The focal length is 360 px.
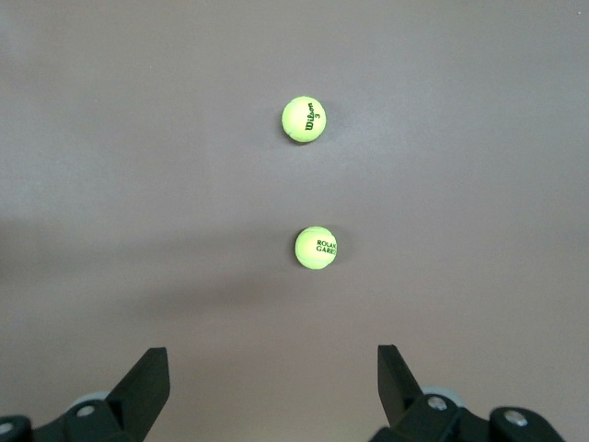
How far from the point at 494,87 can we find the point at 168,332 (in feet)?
2.28

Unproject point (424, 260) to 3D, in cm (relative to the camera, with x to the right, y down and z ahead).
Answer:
(22.3, 6.6, 62.1)

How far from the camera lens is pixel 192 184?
1.954ft

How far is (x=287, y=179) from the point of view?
0.60 meters

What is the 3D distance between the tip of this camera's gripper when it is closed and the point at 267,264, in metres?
0.46

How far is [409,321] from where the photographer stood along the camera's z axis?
0.64 meters

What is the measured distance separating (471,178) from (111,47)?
2.060 feet

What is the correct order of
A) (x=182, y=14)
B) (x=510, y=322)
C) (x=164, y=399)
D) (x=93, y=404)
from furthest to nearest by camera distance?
(x=510, y=322), (x=182, y=14), (x=164, y=399), (x=93, y=404)

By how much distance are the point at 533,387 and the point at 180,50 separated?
0.86 m

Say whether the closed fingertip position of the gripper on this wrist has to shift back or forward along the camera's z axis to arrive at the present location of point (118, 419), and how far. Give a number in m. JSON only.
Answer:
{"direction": "back", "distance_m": 0.051}

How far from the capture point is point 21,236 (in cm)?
60.1

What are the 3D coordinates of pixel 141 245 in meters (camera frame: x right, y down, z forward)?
(-0.266, 0.039, 0.608)

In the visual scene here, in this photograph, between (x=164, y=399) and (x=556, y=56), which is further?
(x=556, y=56)

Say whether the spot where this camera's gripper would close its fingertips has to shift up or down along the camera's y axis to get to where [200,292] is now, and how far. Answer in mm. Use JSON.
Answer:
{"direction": "down", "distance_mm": 62}

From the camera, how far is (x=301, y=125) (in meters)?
0.53

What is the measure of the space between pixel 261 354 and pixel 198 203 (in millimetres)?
292

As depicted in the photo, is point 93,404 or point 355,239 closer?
point 93,404

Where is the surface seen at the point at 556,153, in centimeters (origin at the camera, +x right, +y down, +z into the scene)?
(44.1, -11.7, 59.9)

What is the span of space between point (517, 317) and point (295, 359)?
408 millimetres

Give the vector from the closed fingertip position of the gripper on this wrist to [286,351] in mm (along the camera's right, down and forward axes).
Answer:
(-7, 172, 475)

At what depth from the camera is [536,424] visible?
9.3 cm

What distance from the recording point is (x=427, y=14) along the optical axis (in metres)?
0.56

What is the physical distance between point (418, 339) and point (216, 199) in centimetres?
43.5

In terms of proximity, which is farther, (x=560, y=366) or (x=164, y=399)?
(x=560, y=366)

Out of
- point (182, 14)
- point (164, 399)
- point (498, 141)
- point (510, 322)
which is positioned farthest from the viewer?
point (510, 322)

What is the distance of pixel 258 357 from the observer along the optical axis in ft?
2.10

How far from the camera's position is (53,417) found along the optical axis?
64.5 cm
